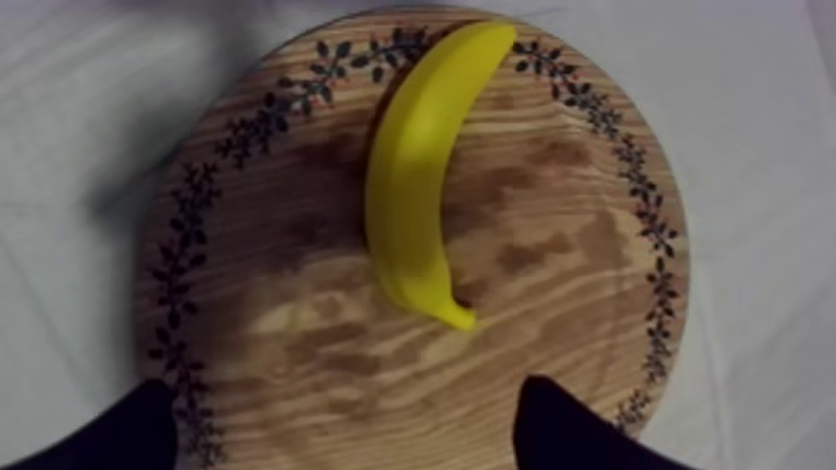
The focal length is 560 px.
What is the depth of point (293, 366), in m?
0.272
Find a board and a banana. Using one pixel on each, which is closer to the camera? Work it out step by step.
Board: pixel (343, 377), depth ~ 27.8 cm
Banana: pixel (423, 173), depth ~ 22.9 cm
Comparison: 22.9 < 27.8
Closer to the camera: banana
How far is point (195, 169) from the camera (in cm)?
23.9
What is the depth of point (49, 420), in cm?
25.6
